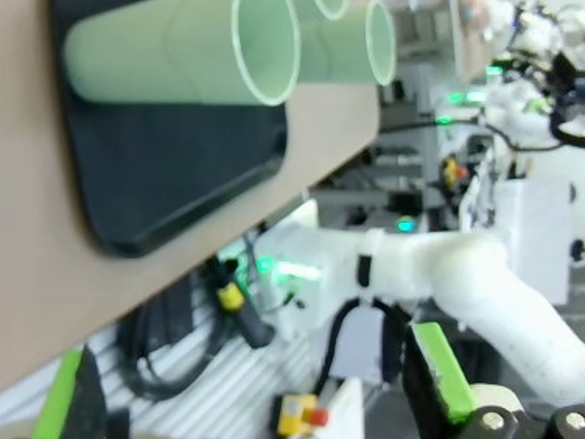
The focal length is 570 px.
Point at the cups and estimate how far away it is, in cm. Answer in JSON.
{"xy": [182, 44], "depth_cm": 34.0}
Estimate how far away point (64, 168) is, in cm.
41.6
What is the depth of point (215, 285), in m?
0.816
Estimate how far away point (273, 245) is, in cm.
96.4
